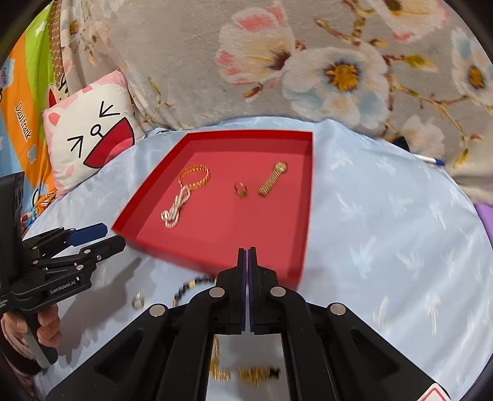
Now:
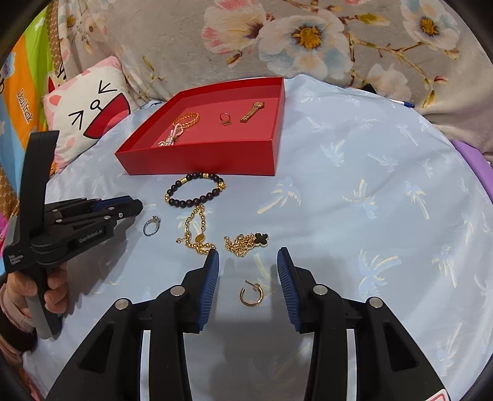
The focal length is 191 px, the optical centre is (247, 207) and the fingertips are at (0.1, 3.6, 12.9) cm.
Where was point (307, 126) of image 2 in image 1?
[336, 209]
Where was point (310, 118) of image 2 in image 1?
[340, 194]
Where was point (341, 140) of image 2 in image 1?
[372, 236]
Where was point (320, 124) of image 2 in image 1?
[350, 206]
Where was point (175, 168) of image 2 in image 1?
[181, 260]
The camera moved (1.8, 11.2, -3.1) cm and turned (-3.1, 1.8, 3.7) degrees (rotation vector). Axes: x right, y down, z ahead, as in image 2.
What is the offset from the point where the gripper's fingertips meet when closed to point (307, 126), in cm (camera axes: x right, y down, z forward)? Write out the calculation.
Same point in image 1: (336, 209)
Lens distortion: too large to triangulate
Depth ≈ 27.5 cm
Right of the camera ≈ 9.5 cm
Down from the camera ≈ -12.8 cm
From the fingertips = (right, down, depth) − fingertips = (9.5, -12.8, 27.5) − (0.1, 3.6, 12.9) = (9.4, -16.4, 14.6) cm
Would the fingertips close on that exact spot? no
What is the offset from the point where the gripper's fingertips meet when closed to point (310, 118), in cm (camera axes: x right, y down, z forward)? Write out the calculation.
Same point in image 1: (340, 194)
Lens distortion: too large to triangulate
Depth ≈ 28.8 cm
Right of the camera ≈ 10.7 cm
Down from the camera ≈ -15.2 cm
From the fingertips = (right, down, depth) − fingertips = (10.7, -15.2, 28.8) − (0.1, 3.6, 12.9) = (10.6, -18.8, 15.9) cm
Would the fingertips close on that exact spot? no
